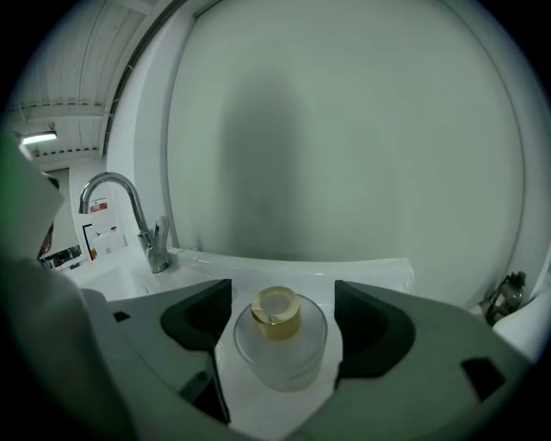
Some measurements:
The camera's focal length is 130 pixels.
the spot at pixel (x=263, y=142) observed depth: 292 mm
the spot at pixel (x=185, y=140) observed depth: 388 mm
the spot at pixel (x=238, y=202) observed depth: 355 mm
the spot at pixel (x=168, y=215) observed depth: 477 mm
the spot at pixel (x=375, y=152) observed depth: 210 mm
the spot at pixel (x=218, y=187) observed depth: 370 mm
